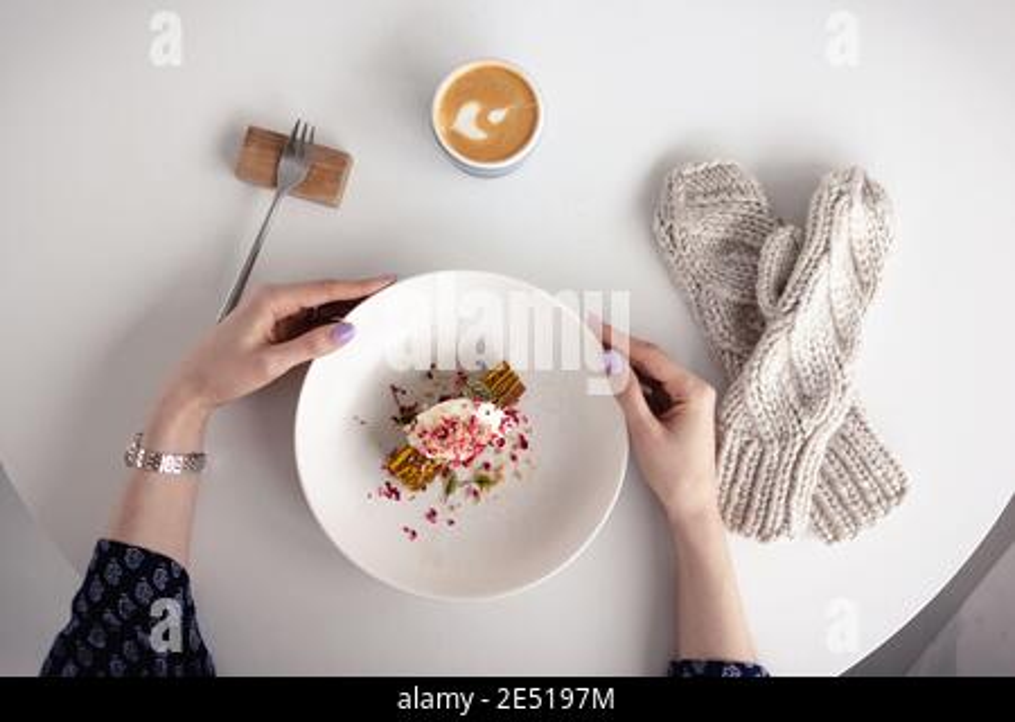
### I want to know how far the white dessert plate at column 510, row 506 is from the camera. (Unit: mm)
about 924 mm

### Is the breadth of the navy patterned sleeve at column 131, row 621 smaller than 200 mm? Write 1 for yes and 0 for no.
1

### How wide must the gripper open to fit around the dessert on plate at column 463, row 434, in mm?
about 74 mm

